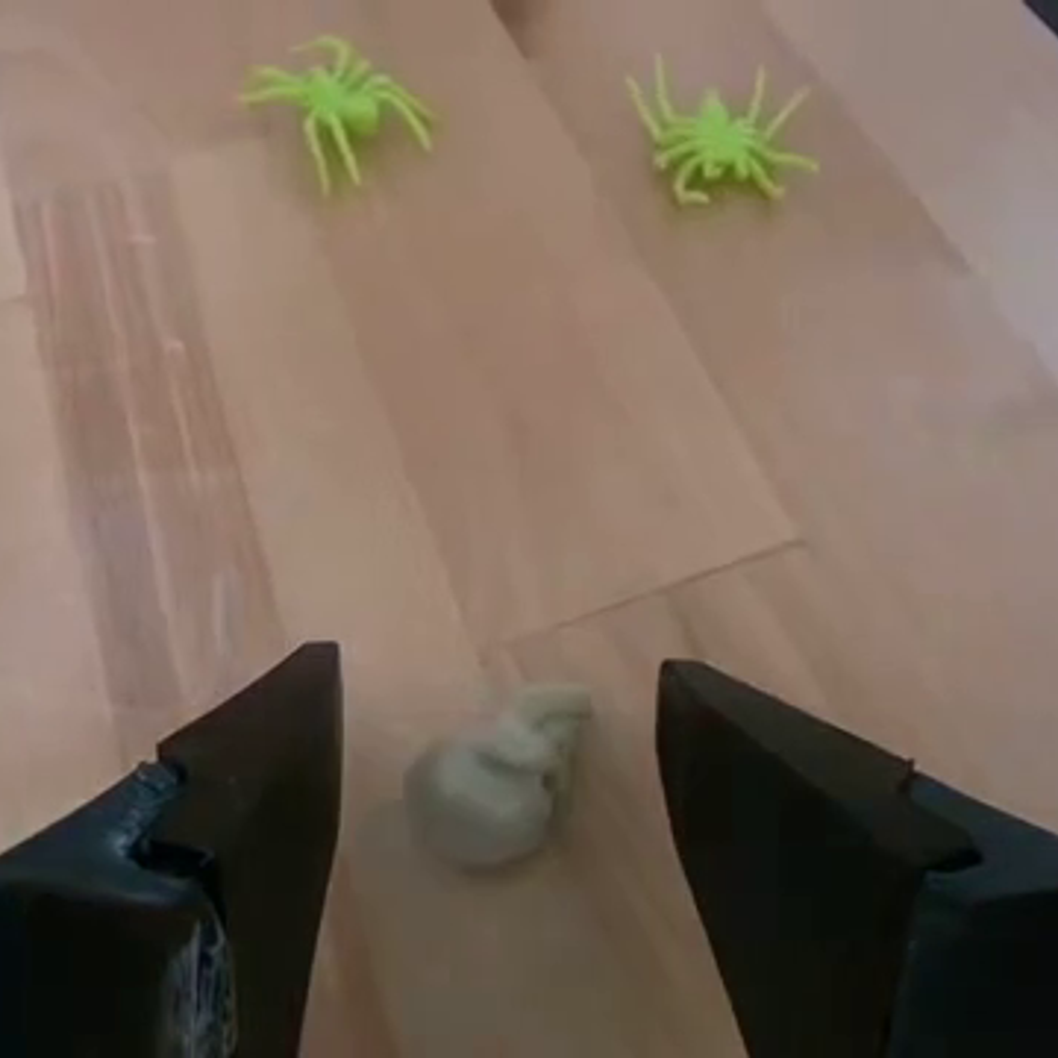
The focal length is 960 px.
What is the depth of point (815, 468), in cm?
13.2
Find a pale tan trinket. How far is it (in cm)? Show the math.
Pixel: (498, 792)
Opposite edges: (461, 869), (516, 695)
Apparent span = √((516 - 461)² + (869 - 695)²) = 182 px
Real span ≈ 2.2 cm
Depth = focal length · real span / apparent span = 960 · 2.2 / 182 = 11.6 cm
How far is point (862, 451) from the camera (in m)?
0.133
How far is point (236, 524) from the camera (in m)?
0.132
